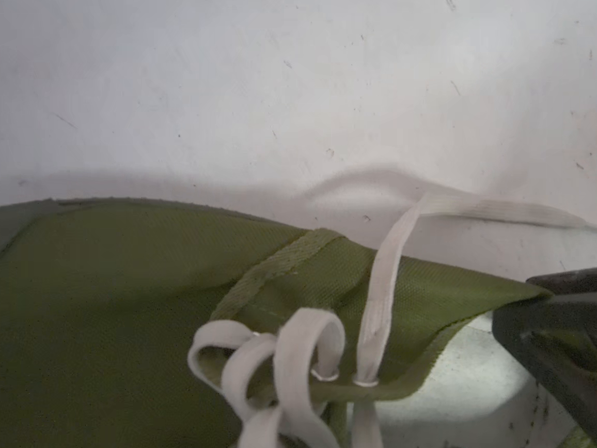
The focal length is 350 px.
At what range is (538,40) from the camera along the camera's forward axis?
0.593 feet

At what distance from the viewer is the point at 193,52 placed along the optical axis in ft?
0.530

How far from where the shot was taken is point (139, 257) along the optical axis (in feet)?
0.406

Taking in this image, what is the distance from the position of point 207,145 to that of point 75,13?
69 millimetres

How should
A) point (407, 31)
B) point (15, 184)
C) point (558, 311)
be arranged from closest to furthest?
point (558, 311) → point (15, 184) → point (407, 31)

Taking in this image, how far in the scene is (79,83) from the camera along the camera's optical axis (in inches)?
6.08

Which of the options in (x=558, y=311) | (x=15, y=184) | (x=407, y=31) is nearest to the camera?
(x=558, y=311)

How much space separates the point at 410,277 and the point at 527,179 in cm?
10.1

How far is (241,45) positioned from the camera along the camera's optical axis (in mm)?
165

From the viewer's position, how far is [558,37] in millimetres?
182

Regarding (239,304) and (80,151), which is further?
(80,151)

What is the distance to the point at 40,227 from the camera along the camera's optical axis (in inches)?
4.93

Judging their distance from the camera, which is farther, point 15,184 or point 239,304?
point 15,184

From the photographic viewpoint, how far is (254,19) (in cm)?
16.7

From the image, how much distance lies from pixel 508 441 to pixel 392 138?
0.148 metres

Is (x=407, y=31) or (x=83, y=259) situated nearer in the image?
(x=83, y=259)

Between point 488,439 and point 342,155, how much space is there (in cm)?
14.5

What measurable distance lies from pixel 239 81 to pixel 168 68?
3.0 centimetres

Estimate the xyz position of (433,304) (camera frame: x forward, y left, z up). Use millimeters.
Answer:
(122, -51, -28)

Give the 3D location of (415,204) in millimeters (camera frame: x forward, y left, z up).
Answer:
(157, -55, 8)

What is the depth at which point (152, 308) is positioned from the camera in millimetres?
127

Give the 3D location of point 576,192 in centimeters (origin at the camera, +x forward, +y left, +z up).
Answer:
(17.3, -15.0, 1.6)

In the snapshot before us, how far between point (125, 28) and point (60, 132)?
0.048 meters
